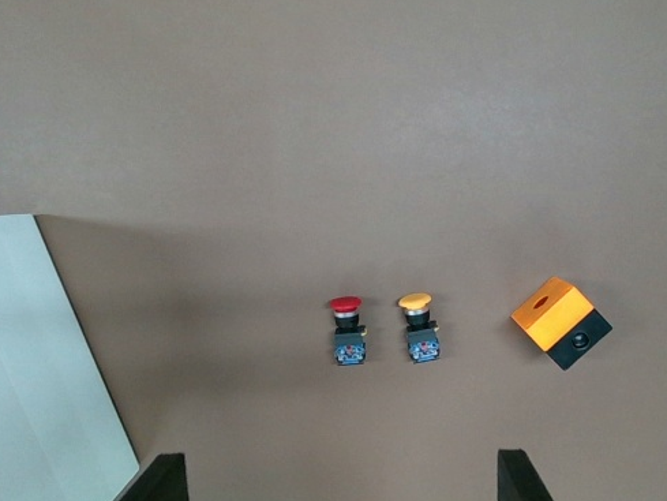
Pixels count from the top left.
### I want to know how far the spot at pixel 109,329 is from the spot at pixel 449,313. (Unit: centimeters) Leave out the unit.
42.3

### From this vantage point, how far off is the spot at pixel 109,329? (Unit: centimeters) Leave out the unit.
67.9

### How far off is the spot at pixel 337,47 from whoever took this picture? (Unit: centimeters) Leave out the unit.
60.9

